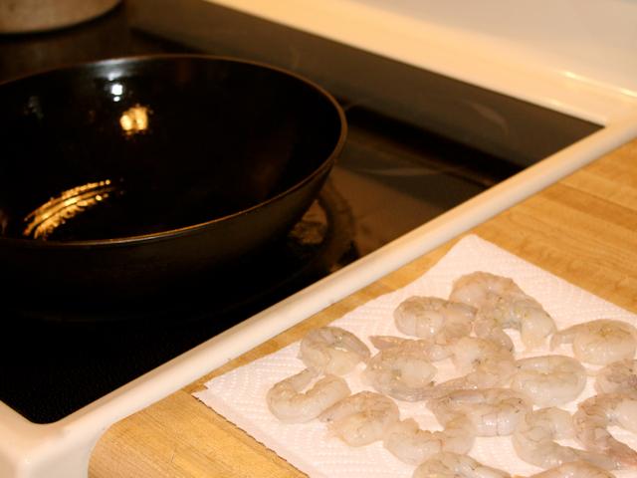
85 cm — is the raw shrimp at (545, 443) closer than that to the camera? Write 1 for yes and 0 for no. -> 1
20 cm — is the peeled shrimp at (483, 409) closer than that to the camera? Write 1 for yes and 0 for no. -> 0
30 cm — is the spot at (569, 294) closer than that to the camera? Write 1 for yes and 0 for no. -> 0
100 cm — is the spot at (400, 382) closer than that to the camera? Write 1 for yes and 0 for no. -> 1
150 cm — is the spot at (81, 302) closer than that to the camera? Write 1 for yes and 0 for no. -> 1
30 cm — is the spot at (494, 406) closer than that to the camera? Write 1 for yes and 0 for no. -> 0
